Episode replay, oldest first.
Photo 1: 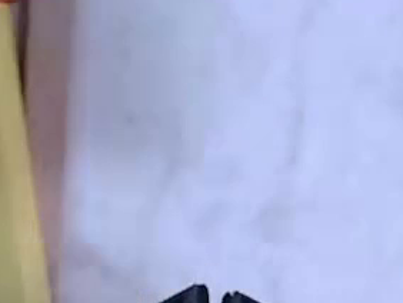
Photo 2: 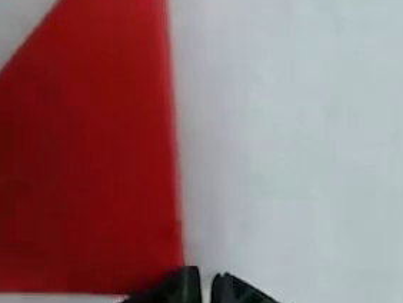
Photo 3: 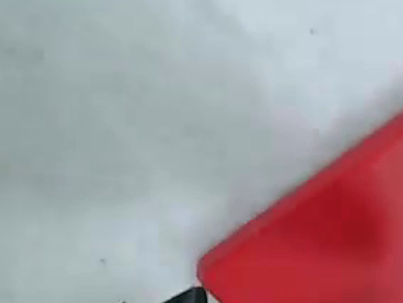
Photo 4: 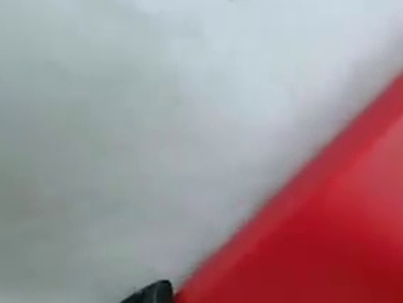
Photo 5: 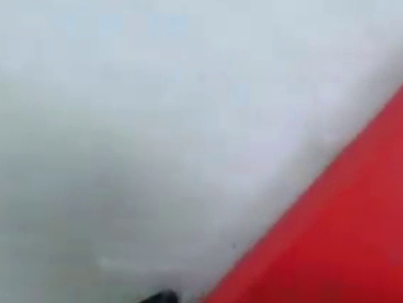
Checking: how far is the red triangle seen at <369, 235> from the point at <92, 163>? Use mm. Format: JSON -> {"estimate_mm": 49}
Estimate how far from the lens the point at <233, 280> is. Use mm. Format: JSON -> {"estimate_mm": 119}
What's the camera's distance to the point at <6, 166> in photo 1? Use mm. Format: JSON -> {"estimate_mm": 154}
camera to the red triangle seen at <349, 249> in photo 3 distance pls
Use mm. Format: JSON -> {"estimate_mm": 139}
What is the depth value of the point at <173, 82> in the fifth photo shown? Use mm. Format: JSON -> {"estimate_mm": 104}
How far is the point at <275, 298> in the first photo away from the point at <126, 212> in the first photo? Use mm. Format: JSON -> {"estimate_mm": 44}
